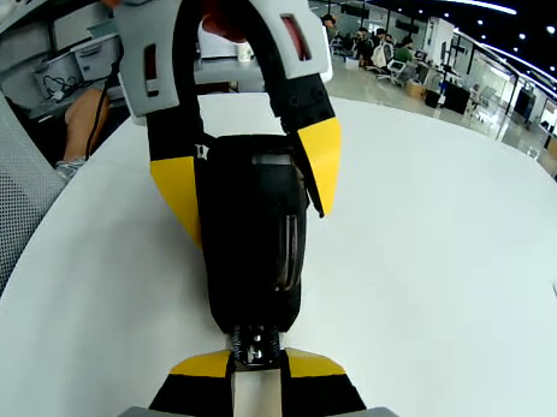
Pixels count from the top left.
Input: How much distance separates the camera from the case near (253, 238) in centimetres? Answer in a sentence.
Output: It's 10.0 cm away.
Input: How far would I have to move to get from point (445, 377) to the case near (253, 238) in a straight line in centimetres? Tell me briefly.
Output: Estimated: 14.4 cm.
Input: Is point (169, 72) nearer to the point the photo was taken from than point (200, 331)? True or false?
Output: True.
Input: How far does the camera sit from point (107, 379) in centimetres? Tell me briefly.
Output: Close to 9.1 cm.
